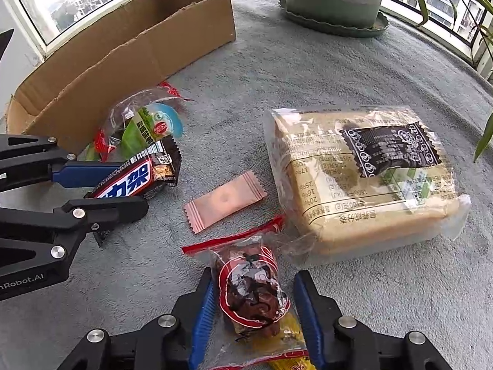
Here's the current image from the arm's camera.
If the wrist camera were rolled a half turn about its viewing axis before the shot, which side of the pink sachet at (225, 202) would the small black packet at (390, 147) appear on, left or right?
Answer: Left.
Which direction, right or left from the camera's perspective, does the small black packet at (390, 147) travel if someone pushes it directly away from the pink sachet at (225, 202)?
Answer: Right.
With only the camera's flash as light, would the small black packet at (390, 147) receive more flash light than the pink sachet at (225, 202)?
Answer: Yes.
